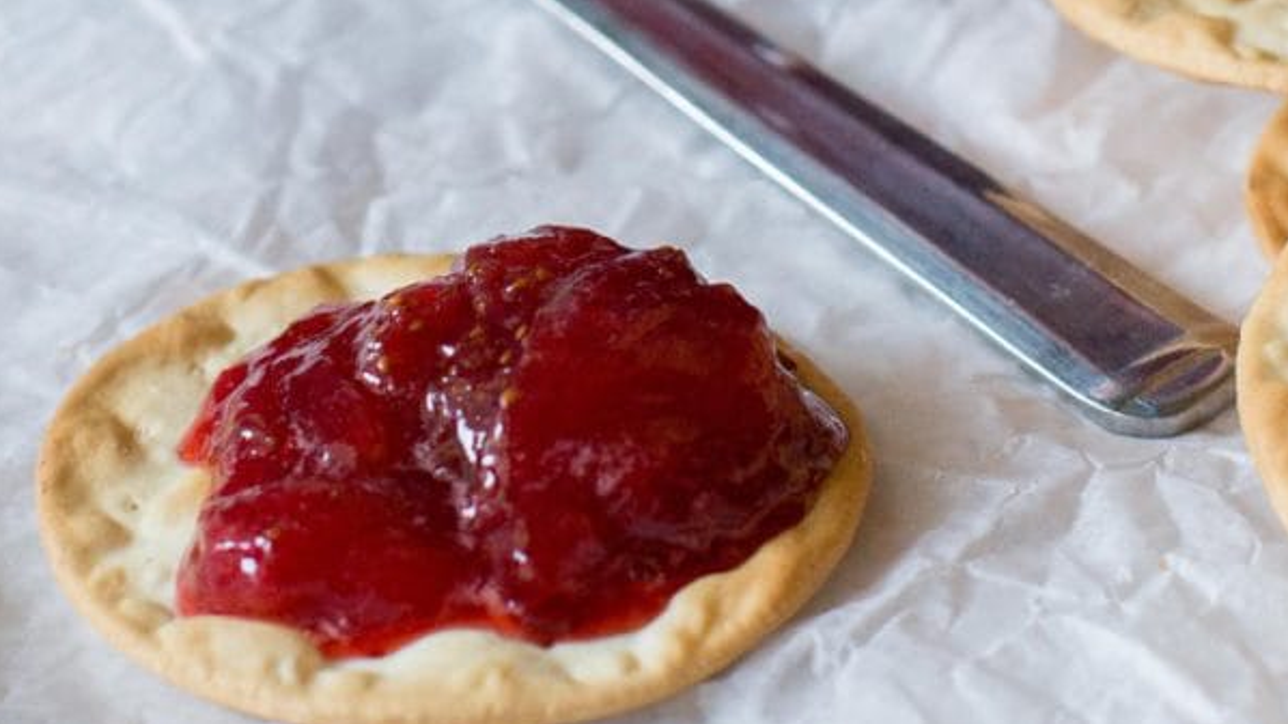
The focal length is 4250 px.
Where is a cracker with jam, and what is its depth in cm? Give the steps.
Location: (449, 485)
Endpoints: (39, 513), (866, 466)
Size in the image = √((866 − 39)² + (513 − 466)²) = 828 px
Real size ≈ 5.7 cm
Distance from the camera = focal length × real size ÷ size in the image = 4250 × 5.7 ÷ 828 = 29.3 cm
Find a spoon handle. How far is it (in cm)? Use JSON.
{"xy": [864, 166], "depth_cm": 33.2}
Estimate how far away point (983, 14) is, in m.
0.358
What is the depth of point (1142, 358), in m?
0.310
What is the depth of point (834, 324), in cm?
32.2
